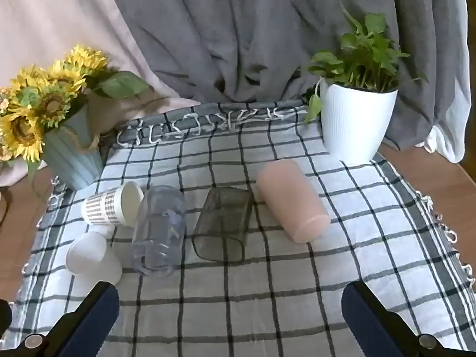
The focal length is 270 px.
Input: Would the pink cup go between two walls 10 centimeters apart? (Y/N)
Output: Y.
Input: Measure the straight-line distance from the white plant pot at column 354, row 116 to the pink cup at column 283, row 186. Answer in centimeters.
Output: 17.3 centimeters.
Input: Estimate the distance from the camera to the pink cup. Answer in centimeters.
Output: 36.0 centimeters.
